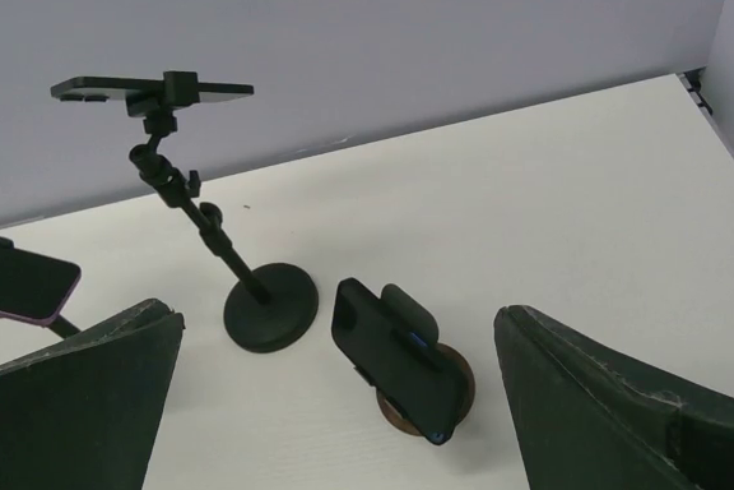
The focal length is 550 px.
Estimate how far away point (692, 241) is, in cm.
54.1
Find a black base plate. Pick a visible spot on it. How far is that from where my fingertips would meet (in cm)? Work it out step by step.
Where the fingertips would meet: at (335, 312), depth ~ 14.9 cm
Black base plate: at (264, 327), depth ~ 60.2 cm
Forward = object depth - fingertip depth = 60.2 - 14.9 = 45.3 cm
Right of the fingertips ~ -8.6 cm
Down from the fingertips ~ 7.2 cm
Straight-line distance = sqrt(forward**2 + right**2 + down**2) = sqrt(45.3**2 + (-8.6)**2 + 7.2**2) = 46.7 cm
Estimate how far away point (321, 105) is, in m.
0.725
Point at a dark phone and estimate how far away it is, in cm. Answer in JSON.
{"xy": [399, 363], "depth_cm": 44.2}
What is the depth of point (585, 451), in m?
0.096
